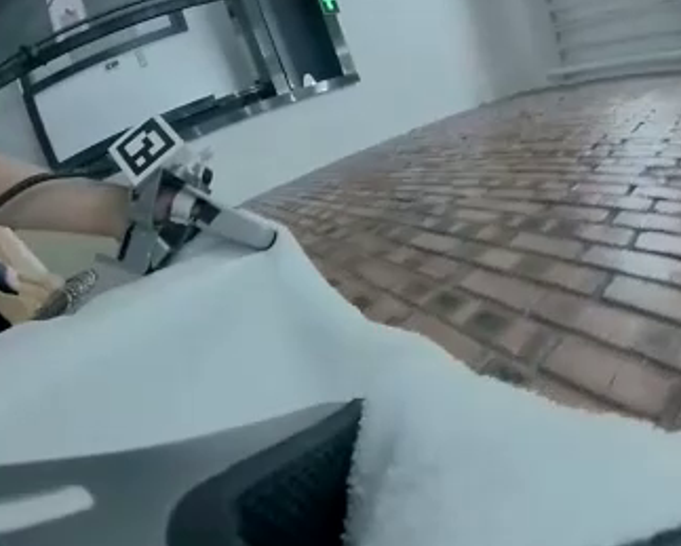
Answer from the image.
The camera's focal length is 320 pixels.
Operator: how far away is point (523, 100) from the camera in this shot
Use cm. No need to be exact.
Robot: 190
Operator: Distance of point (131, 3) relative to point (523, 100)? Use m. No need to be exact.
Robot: 2.82
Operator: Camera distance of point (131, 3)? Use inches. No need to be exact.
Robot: 60
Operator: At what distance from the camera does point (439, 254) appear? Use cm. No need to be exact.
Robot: 50
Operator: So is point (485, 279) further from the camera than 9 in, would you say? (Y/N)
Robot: Y
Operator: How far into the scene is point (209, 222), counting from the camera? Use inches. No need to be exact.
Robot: 12
